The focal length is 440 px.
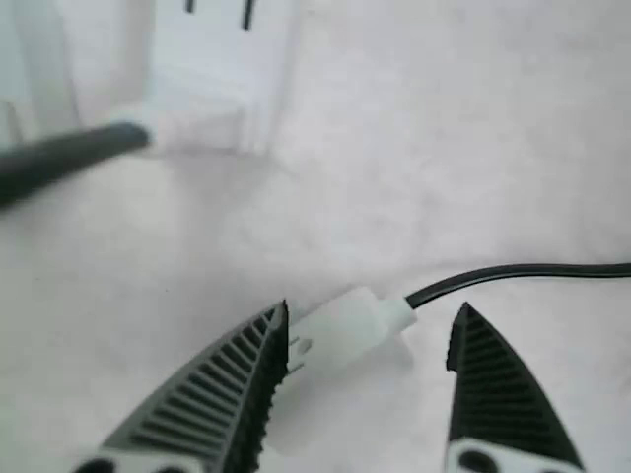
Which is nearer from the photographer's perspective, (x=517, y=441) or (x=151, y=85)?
(x=517, y=441)

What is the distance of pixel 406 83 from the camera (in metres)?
0.121

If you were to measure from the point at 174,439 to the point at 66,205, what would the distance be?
3.51 inches

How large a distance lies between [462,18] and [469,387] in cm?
9.0

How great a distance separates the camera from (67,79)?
0.399ft

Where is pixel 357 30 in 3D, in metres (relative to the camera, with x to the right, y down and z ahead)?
(0.011, -0.054, 0.116)

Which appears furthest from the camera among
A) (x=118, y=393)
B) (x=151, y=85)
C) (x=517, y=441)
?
(x=118, y=393)

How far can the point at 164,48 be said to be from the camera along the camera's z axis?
117 mm

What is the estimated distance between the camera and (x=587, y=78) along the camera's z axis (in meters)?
0.120

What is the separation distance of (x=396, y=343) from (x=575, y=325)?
0.197ft

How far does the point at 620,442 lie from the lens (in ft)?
0.570

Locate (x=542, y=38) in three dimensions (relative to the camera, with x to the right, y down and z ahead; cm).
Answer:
(5.9, -5.2, 11.6)

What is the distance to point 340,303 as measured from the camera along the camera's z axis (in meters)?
0.145

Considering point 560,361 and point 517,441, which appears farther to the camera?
point 560,361

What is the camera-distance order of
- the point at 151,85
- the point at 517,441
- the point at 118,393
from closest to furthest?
the point at 517,441, the point at 151,85, the point at 118,393

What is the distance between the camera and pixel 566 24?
11.4cm

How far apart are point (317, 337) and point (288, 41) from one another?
0.091m

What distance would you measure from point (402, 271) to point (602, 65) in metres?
0.079

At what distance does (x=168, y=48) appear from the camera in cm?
11.7

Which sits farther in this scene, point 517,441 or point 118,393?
point 118,393

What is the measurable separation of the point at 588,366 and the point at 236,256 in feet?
0.425

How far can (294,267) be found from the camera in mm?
146

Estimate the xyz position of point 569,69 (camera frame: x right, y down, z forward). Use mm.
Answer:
(67, -45, 119)
